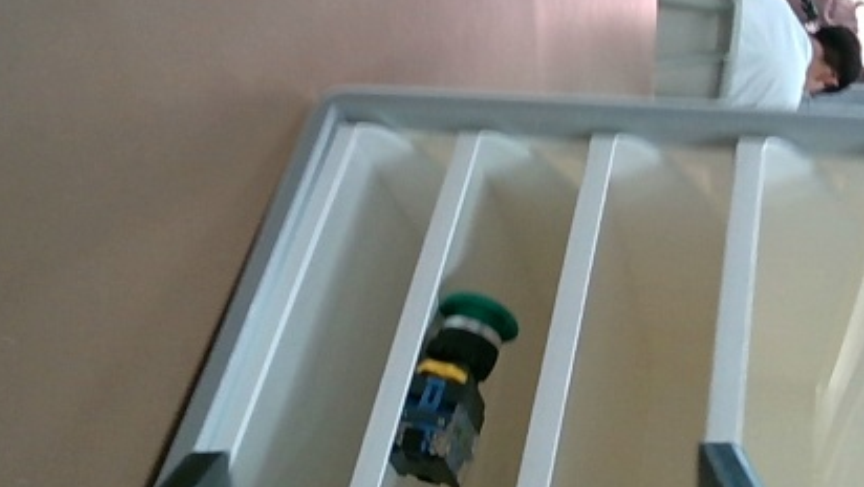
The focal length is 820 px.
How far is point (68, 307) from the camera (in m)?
0.28
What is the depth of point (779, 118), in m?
0.36
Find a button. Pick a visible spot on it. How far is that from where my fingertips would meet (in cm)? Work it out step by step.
Where the fingertips would meet: pixel (469, 467), depth ≈ 16.4 cm
Button: pixel (451, 385), depth ≈ 34.2 cm
Forward = object depth - fingertip depth = 34.2 - 16.4 = 17.8 cm
Right of the fingertips ≈ -1.8 cm
Down from the fingertips ≈ 3.2 cm
Distance = √(forward² + right² + down²) = √(17.8² + (-1.8)² + 3.2²) = 18.2 cm
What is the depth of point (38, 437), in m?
0.27
